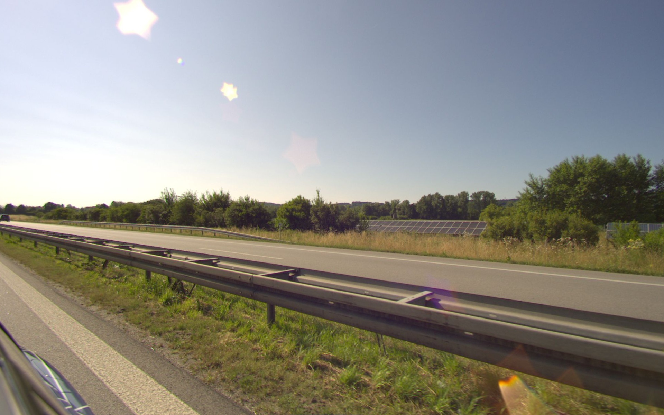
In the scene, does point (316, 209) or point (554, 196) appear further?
point (554, 196)

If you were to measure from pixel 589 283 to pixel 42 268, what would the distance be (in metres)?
14.2

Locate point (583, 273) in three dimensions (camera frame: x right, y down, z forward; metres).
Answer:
(7.92, 2.02, 10.66)

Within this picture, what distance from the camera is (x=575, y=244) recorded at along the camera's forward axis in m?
20.9

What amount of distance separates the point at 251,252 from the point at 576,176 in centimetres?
7100

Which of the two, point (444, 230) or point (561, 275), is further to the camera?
point (444, 230)

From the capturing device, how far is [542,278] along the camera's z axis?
9279mm

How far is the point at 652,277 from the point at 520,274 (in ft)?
12.4

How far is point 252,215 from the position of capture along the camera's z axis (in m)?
39.7

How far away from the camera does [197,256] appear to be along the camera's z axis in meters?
13.4

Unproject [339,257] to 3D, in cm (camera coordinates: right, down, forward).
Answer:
(50, 203, 1414)

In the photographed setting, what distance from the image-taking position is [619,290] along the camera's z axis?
7.60 m

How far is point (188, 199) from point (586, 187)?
68.3 metres

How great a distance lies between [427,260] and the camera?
13.5m

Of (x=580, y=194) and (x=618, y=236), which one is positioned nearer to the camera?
(x=618, y=236)

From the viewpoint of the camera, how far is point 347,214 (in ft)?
101

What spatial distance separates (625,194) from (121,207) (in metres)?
92.7

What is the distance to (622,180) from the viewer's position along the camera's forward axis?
63.4 m

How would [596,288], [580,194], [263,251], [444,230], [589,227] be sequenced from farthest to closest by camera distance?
1. [580,194]
2. [444,230]
3. [589,227]
4. [263,251]
5. [596,288]

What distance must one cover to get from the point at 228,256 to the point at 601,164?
7712cm

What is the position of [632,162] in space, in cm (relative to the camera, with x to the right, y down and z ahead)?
(5959, -839, 6740)

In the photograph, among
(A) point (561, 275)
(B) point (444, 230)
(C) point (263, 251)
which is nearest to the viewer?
(A) point (561, 275)

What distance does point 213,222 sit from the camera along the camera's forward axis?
45963 millimetres
